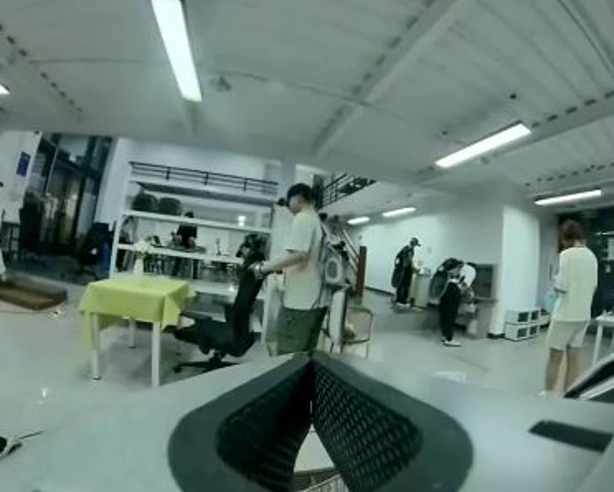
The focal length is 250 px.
1. Give me the depth of pixel [109, 89]. Measure in meters. Roughly is fine.
The distance between the lens and pixel [109, 89] is 2.2 meters.
2. Tell me how far into the scene pixel [278, 243] sits, measured from the camera. Measure in meters. Roughly is fine.
In this image, the depth of pixel [278, 243] is roughly 3.5 meters.
3. What's the distance to pixel [385, 86] from the camera position (meters)? Roughly is fine.
From the viewpoint of this photo, pixel [385, 86] is 1.9 meters away.
4. Is pixel [484, 89] more distant from the camera than 3 meters?
Nope
5. Pixel [396, 104]: more than 2 meters from the lens or not?
Yep
6. distance from pixel [385, 86] to pixel [449, 205] (meters)? Roughly is fine.
The distance of pixel [385, 86] from pixel [449, 205] is about 3.7 meters.
7. Is pixel [449, 205] nearer to the point the photo was taken from than pixel [396, 169]?
Nope
